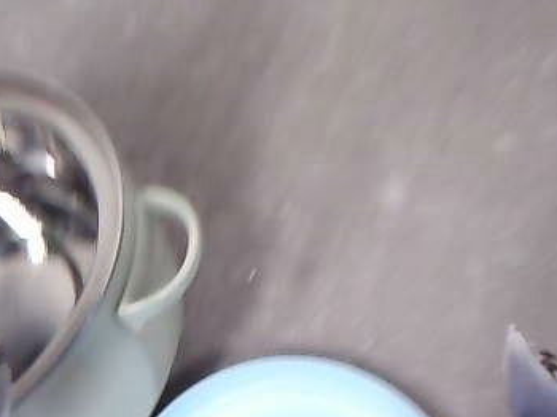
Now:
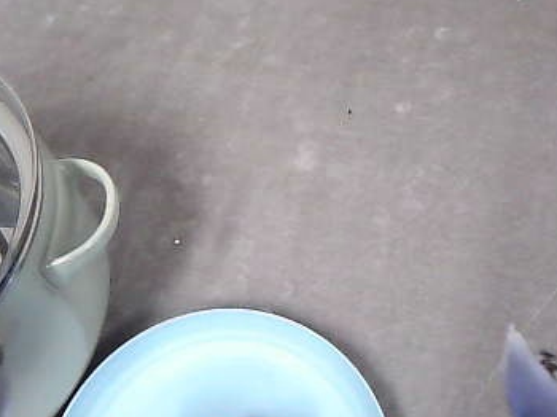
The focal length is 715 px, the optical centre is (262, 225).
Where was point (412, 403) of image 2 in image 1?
out of view
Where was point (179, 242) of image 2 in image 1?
[253, 277]
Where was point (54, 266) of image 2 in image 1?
[132, 310]
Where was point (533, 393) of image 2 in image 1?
on the gripper
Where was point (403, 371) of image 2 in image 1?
out of view
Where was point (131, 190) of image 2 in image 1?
[206, 214]
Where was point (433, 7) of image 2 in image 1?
[544, 31]
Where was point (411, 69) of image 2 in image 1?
[516, 99]
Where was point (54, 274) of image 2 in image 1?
[130, 317]
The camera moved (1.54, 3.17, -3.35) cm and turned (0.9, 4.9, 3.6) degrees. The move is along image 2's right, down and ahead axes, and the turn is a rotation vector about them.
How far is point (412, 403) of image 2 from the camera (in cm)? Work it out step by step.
Same point in image 1: out of view, so can't triangulate
Estimated depth ≈ 43.4 cm
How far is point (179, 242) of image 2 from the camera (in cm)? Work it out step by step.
Same point in image 1: (253, 277)
Lens distortion: small
Corrected for the turn = (253, 277) rotated by (-0.9, -4.9, -3.6) degrees = (195, 291)
Parallax in y = 291 - 242 = 49 px
Pixels from centre = 291 - 225 = 66 px
Depth = (focal length · move down - pixels from centre · move ahead) / parallax = (715 · 3.17 - 66 · (-3.35)) / 49 = (2266.55 - (-221.1)) / 49 = 2487.65 / 49 = 50.8 cm
